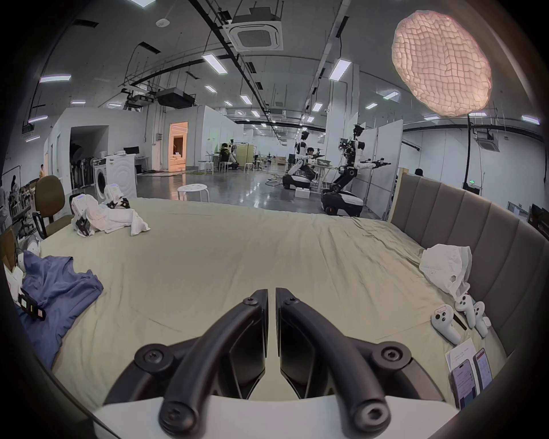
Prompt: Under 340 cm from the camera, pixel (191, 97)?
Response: no

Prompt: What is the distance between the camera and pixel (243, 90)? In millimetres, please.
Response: 5493 mm

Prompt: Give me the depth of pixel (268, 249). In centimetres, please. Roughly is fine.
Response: 53 cm

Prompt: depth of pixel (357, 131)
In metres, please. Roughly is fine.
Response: 2.12 m

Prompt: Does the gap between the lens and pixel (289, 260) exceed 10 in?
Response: yes

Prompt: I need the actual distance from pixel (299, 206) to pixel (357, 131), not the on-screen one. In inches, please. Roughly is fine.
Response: 64 in

